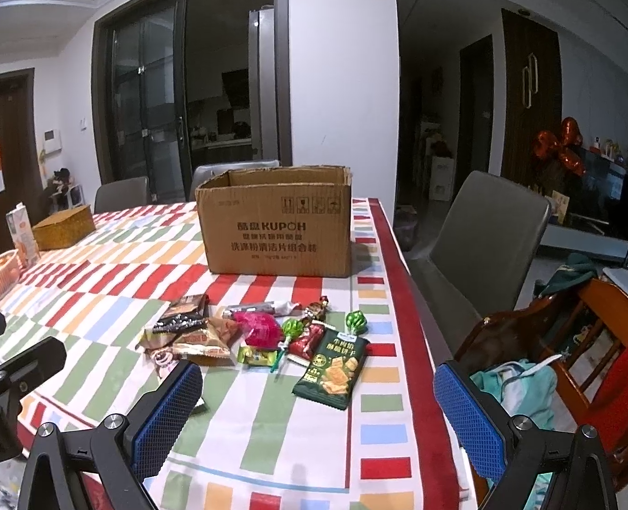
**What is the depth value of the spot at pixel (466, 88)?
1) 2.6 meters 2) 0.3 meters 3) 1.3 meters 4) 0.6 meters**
1) 2.6 meters

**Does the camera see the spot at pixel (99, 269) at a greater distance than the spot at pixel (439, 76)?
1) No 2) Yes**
1) No

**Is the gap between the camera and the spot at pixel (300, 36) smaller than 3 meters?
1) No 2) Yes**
2) Yes

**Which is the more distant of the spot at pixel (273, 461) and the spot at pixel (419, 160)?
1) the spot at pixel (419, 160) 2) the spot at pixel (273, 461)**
1) the spot at pixel (419, 160)

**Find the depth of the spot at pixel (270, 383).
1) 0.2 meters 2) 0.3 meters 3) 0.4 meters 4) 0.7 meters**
2) 0.3 meters

